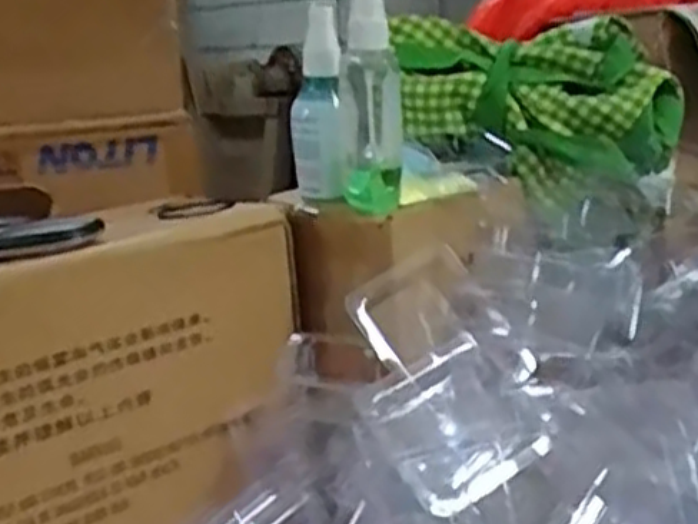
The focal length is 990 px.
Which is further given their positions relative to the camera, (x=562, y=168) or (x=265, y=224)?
(x=562, y=168)

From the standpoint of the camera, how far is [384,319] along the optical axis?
0.583 m

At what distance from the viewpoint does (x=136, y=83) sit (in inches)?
29.74

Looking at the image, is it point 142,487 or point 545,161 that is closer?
point 142,487

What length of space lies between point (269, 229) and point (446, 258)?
107 mm

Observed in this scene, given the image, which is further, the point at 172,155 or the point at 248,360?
the point at 172,155

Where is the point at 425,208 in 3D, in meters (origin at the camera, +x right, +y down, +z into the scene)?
(0.046, -0.032, 0.587)

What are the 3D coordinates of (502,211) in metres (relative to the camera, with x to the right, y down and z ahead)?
(0.096, -0.032, 0.614)

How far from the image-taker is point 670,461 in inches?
19.71

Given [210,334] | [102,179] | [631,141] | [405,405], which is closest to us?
[405,405]

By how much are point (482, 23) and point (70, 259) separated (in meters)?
0.447

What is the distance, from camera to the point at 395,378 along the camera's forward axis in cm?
50.7

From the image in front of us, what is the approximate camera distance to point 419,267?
22.46 inches

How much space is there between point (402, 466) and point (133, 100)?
402 mm

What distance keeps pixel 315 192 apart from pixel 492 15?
0.291 metres

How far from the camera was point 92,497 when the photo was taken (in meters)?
0.532

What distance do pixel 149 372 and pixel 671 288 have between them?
309 millimetres

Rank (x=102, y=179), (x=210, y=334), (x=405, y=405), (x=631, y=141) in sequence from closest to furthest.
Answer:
(x=405, y=405) → (x=210, y=334) → (x=631, y=141) → (x=102, y=179)

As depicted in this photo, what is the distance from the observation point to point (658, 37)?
2.363 ft

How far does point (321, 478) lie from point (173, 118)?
1.212ft

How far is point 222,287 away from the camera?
22.09 inches

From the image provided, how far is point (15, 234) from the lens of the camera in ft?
1.734

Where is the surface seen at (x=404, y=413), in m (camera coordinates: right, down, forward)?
(0.028, 0.077, 0.503)
